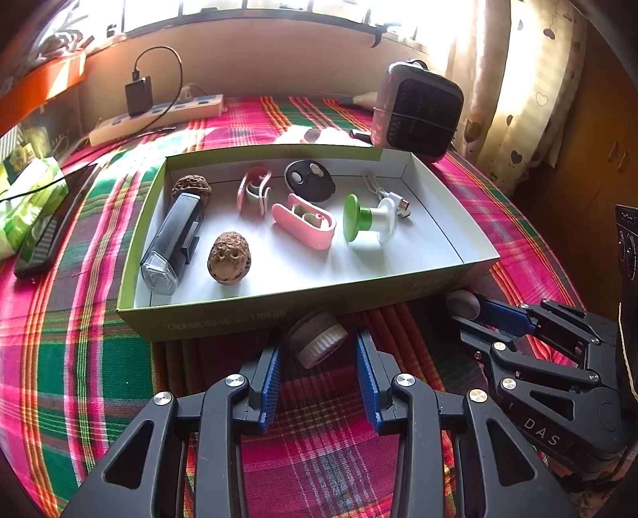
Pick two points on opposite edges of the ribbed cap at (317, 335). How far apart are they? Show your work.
True size: about 2.5 cm
Edges: (294, 354), (336, 320)
Size in the image = sqrt((336 - 294)^2 + (354 - 320)^2) = 54 px
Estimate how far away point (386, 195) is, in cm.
20.6
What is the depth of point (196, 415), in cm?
6.3
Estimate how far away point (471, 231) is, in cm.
17.3
